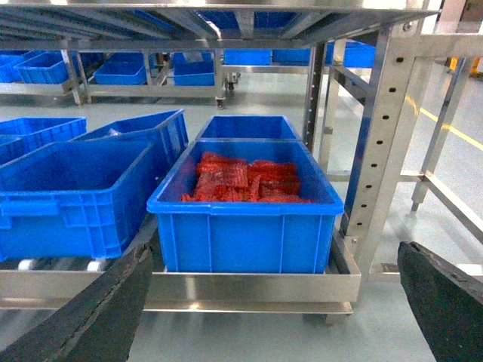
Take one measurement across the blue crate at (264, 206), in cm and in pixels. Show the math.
Physical size ≈ 34.9 cm
Edges: (147, 205), (342, 207)
Apparent size = √((342 − 147)² + (207 − 205)²) = 195 px
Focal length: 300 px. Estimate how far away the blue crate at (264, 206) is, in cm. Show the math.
Depth = focal length × physical size ÷ apparent size = 300 × 34.9 ÷ 195 = 53.7 cm
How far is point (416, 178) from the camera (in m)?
1.367
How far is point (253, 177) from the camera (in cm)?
88.8
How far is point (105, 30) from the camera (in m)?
0.838
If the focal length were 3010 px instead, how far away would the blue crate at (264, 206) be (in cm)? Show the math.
Depth = focal length × physical size ÷ apparent size = 3010 × 34.9 ÷ 195 = 538.7 cm
